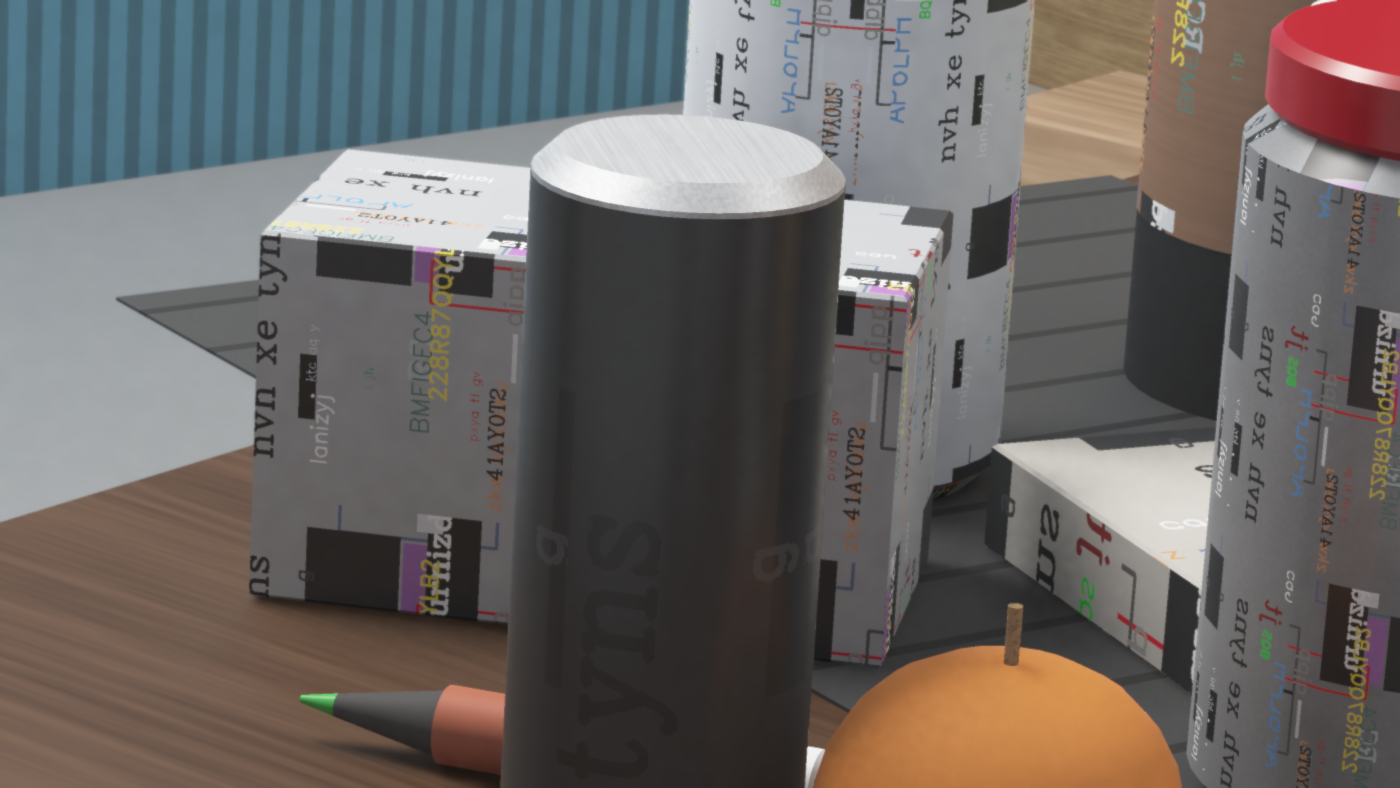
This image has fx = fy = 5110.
What's the camera's distance to pixel <1024, 219>, in millimeters? Number only. -> 1340
Camera distance of pixel <1248, 604>, in millimeters? Number only. -> 922
Which of the two, pixel <1082, 0> or pixel <589, 428>, is further from the camera? -> pixel <1082, 0>
Quick one: depth of pixel <157, 787>, in millimeters? Number only. -> 929
